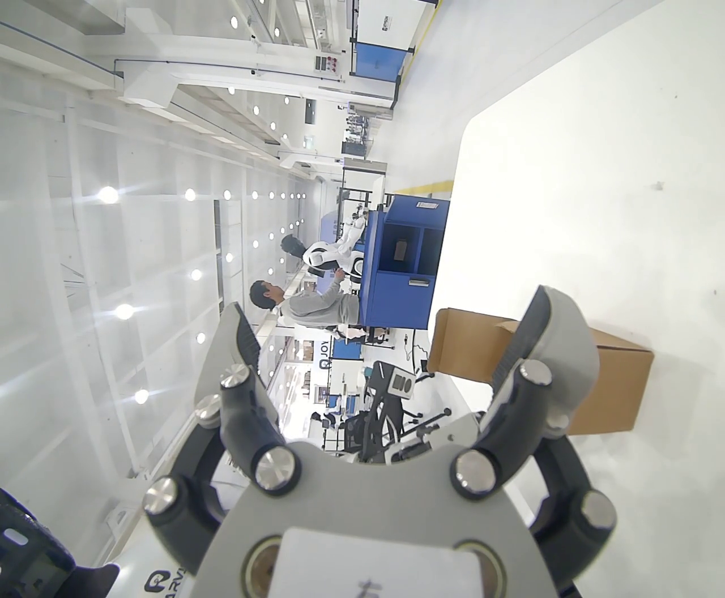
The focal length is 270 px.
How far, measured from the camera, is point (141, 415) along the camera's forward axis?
3.652 m

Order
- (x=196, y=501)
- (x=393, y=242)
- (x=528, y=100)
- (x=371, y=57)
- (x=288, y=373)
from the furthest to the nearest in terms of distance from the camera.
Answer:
1. (x=288, y=373)
2. (x=371, y=57)
3. (x=393, y=242)
4. (x=528, y=100)
5. (x=196, y=501)

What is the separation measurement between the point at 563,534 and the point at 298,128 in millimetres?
7589

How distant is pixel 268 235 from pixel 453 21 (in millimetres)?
5438

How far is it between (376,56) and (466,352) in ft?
19.730

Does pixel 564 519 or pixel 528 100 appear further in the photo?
pixel 528 100

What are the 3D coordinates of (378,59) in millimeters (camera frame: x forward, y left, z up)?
(4738, 26, 4002)

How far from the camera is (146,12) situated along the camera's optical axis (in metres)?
2.931

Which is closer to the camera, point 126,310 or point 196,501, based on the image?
point 196,501

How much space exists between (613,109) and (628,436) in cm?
34.6

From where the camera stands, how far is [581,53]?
0.342 meters

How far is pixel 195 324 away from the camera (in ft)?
15.637

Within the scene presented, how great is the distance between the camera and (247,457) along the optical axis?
6.0cm

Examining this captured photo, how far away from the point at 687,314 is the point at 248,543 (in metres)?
0.325

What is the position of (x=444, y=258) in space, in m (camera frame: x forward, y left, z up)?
(0.726, -0.179, 0.065)

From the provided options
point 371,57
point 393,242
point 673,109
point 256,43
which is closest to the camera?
point 673,109

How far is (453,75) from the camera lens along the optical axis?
2.967 m

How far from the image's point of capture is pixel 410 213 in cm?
121.1

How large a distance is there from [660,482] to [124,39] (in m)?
5.724

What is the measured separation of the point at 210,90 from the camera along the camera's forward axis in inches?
174.87

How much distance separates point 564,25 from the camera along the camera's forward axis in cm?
138.6

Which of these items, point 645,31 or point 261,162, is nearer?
point 645,31

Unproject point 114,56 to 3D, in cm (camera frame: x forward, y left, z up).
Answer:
(308.4, 355.3, 298.9)
